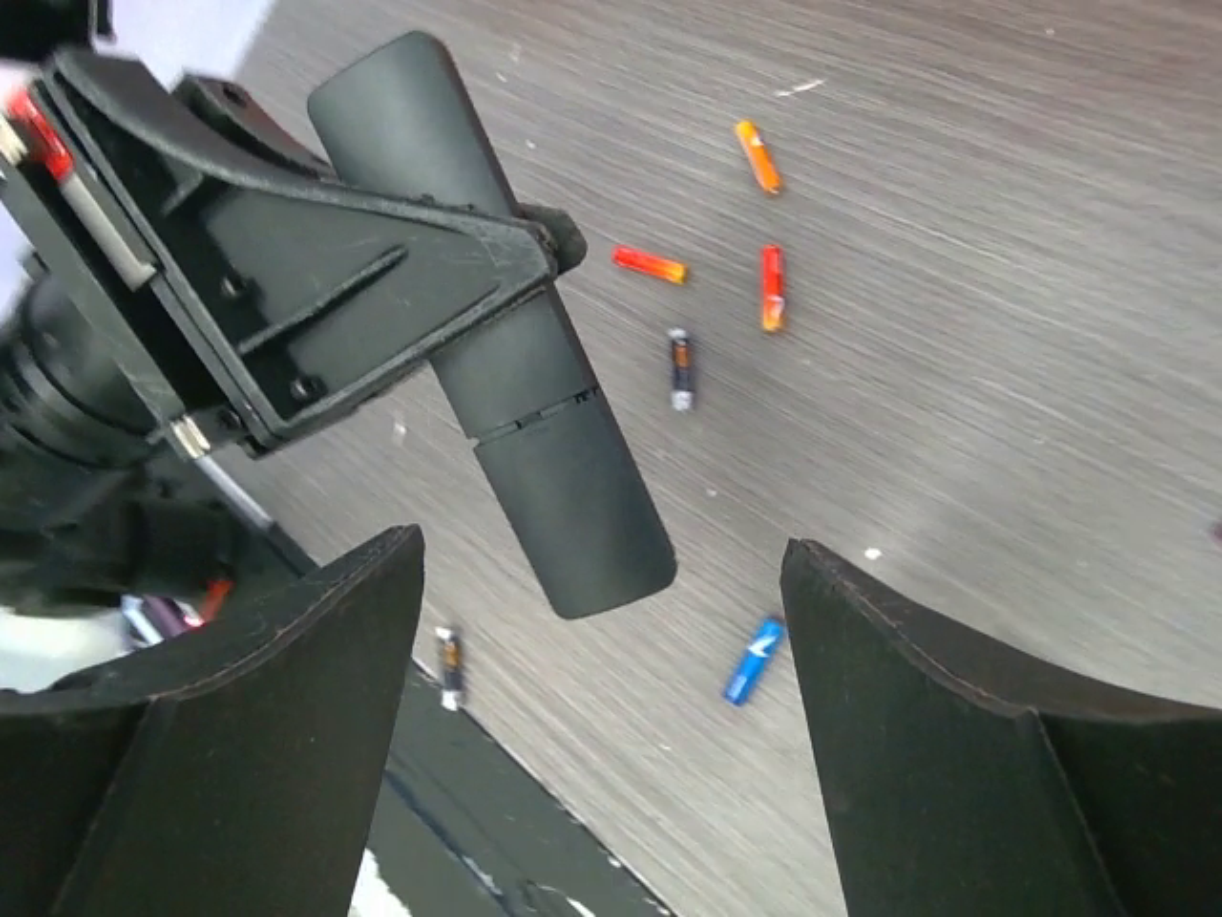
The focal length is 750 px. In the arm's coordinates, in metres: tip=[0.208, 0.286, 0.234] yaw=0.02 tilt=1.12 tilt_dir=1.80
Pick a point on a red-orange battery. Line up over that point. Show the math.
Red-orange battery: at (770, 256)
Where the gripper would land: (799, 584)
Gap right in the picture: about -0.004 m
Gap up in the picture: about 0.158 m
Picture right, in the arm's axes = (cos(yaw), sin(yaw)) = (cos(0.02), sin(0.02)) = (1.000, 0.020)
Picture up, in the arm's axes = (-sin(yaw), cos(yaw)) = (-0.020, 1.000)
Move = gap right * picture right + gap up * picture up = -0.004 * (1.000, 0.020) + 0.158 * (-0.020, 1.000) = (-0.007, 0.158) m
Goal = tip + move = (0.208, 0.286) + (-0.007, 0.158) = (0.201, 0.444) m
Length of the move = sqrt((-0.007)^2 + 0.158^2) = 0.158 m
Lined up to begin with (within 0.02 m)? 0.158 >= 0.02, so no
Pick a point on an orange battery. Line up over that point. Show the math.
Orange battery: at (749, 134)
Where the gripper would land: (799, 584)
Gap right in the picture: about -0.011 m
Gap up in the picture: about 0.225 m
Picture right, in the arm's axes = (cos(yaw), sin(yaw)) = (cos(0.02), sin(0.02)) = (1.000, 0.020)
Picture up, in the arm's axes = (-sin(yaw), cos(yaw)) = (-0.020, 1.000)
Move = gap right * picture right + gap up * picture up = -0.011 * (1.000, 0.020) + 0.225 * (-0.020, 1.000) = (-0.015, 0.225) m
Goal = tip + move = (0.208, 0.286) + (-0.015, 0.225) = (0.193, 0.511) m
Length of the move = sqrt((-0.015)^2 + 0.225^2) = 0.225 m
Lined up to begin with (within 0.02 m)? 0.225 >= 0.02, so no
